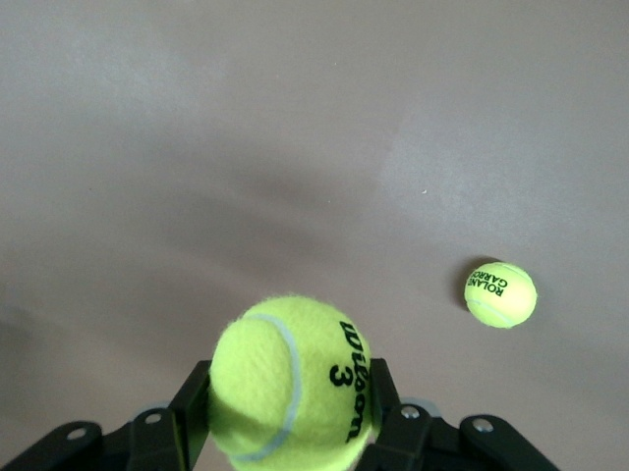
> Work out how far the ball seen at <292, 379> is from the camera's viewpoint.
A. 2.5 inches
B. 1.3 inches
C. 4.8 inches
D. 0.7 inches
C
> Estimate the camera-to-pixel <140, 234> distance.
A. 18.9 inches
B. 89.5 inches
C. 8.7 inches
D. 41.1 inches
A
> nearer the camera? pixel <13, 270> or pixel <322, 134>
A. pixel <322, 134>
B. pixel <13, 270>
A
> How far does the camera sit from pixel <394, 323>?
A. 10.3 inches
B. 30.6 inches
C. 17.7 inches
C
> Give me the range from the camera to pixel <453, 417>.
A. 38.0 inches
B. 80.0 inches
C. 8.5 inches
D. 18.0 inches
D
